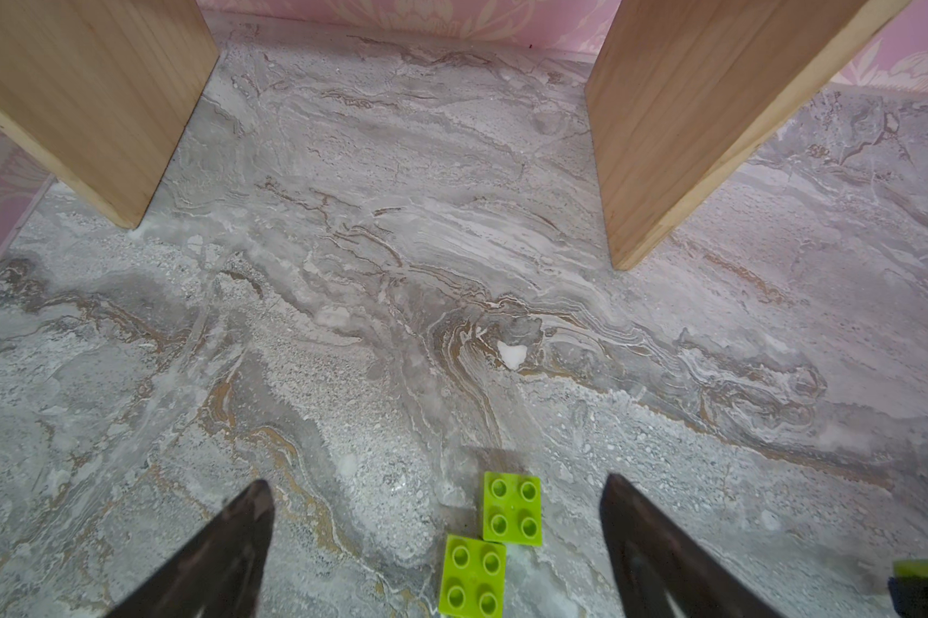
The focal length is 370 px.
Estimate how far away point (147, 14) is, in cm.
27.6
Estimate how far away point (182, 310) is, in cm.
25.8
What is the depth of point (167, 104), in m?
0.305
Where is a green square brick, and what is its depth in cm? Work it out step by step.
Location: (473, 565)
Edge pixels: (442, 574), (504, 582)
Apparent size = sqrt((504 - 442)^2 + (582 - 574)^2) = 63 px
Real size ≈ 3.2 cm
Distance = focal length * real size / apparent size = 370 * 3.2 / 63 = 18.8 cm
